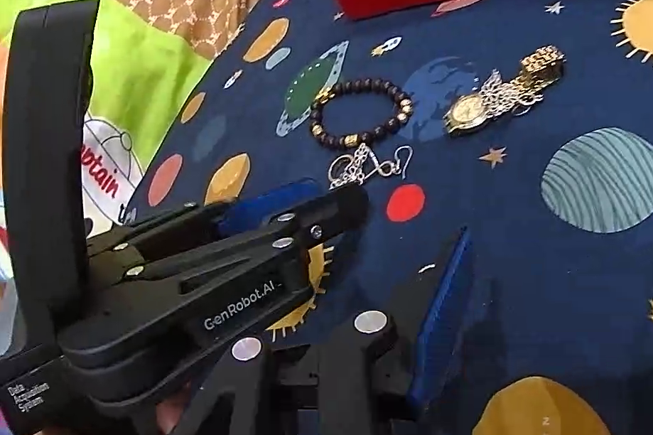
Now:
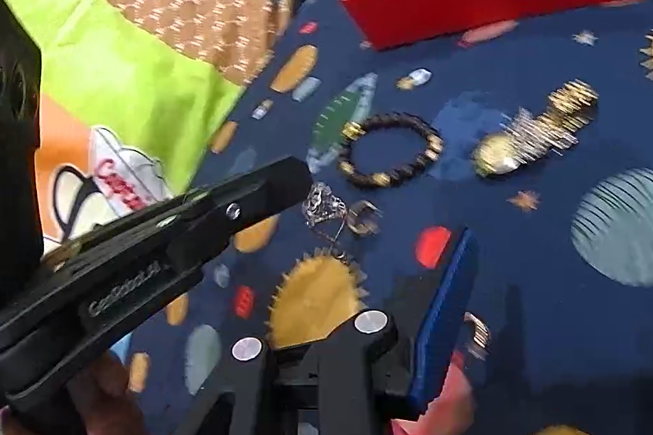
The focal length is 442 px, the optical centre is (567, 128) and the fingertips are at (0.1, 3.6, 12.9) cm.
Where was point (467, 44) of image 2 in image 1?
[440, 13]
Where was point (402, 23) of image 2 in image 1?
out of view
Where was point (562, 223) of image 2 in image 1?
[532, 178]
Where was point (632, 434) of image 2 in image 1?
[607, 387]
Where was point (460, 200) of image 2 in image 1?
[430, 158]
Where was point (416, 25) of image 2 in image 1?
out of view
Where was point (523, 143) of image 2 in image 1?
[495, 103]
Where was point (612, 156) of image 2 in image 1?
[580, 114]
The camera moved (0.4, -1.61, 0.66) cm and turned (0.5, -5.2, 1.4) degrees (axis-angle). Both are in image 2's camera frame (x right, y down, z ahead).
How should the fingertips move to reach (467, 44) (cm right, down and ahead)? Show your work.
In image 1: (440, 13)
Lens distortion: too large to triangulate
Estimated depth ≈ 26.1 cm
Right of the camera ≈ -6.1 cm
Down from the camera ≈ -5.1 cm
From the fingertips = (right, down, depth) − fingertips = (-6.1, -5.1, 26.1) − (0.1, 3.6, 12.9) = (-6.2, -8.7, 13.2) cm
Between the fingers? no
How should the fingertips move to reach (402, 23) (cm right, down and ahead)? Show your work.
In image 1: out of view, so can't triangulate
Estimated depth ≈ 27.1 cm
Right of the camera ≈ -10.9 cm
Down from the camera ≈ -6.9 cm
From the fingertips = (right, down, depth) − fingertips = (-10.9, -6.9, 27.1) − (0.1, 3.6, 12.9) = (-11.0, -10.5, 14.2) cm
Between the fingers? no
